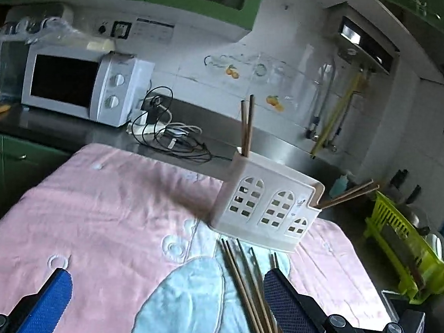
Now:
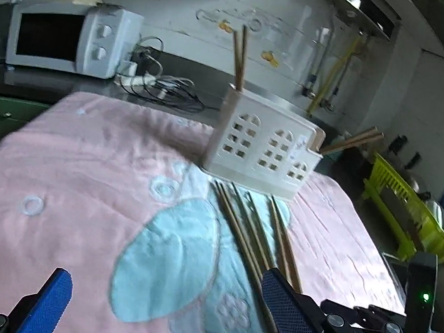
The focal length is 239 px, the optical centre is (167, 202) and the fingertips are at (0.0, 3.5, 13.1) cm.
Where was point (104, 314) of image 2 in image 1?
out of view
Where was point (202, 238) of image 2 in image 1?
[209, 294]
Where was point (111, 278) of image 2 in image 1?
[131, 331]
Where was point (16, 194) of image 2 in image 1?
[42, 251]
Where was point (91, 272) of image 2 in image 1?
[114, 326]
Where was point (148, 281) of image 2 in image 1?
out of view
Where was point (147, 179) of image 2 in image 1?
[160, 240]
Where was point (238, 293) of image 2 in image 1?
out of view
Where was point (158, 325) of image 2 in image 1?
out of view
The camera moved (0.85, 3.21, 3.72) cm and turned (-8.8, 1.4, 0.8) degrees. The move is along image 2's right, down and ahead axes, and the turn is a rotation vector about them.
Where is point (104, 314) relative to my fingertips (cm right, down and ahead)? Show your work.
Same point in image 1: out of view, so can't triangulate
Estimated depth ≈ 17.1 cm
Right of the camera ≈ -5.0 cm
Down from the camera ≈ 8.9 cm
Offset = (right, down, depth) - fingertips = (-5.0, 8.9, 17.1) - (0.0, 3.5, 13.1) = (-5.0, 5.4, 4.0) cm
Between the fingers? no
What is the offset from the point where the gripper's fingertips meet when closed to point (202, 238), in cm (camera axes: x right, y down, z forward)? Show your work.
Same point in image 1: (209, 294)
Lens distortion: too large to triangulate
Estimated depth ≈ 26.9 cm
Right of the camera = (x - centre x) * depth / focal length = (202 - 167) * 26.9 / 239 = 3.9 cm
Down from the camera = (y - centre y) * depth / focal length = (238 - 202) * 26.9 / 239 = 4.1 cm
Offset = (right, down, depth) - fingertips = (3.9, 4.1, 26.9) - (0.0, 3.5, 13.1) = (3.9, 0.6, 13.8) cm
Between the fingers? no
